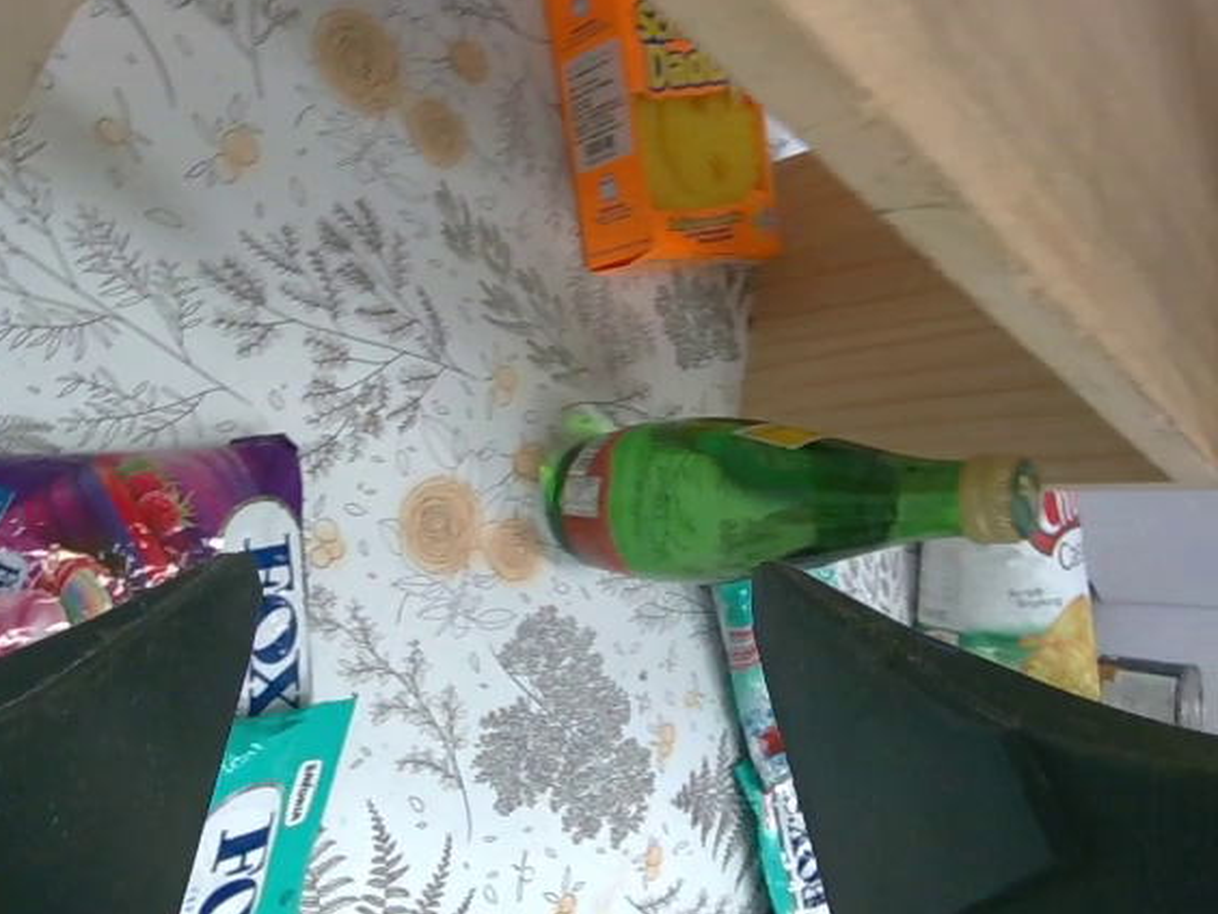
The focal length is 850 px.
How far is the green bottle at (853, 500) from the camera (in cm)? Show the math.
Real size ≈ 18.6 cm
Edge pixels: (547, 500), (1037, 500)
Size in pixels = 1037 - 547 = 490 px
Distance from the camera = focal length × real size / size in pixels = 850 × 18.6 / 490 = 32.3 cm
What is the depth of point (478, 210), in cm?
35.8
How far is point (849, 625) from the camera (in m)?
0.11
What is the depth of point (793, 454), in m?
0.30
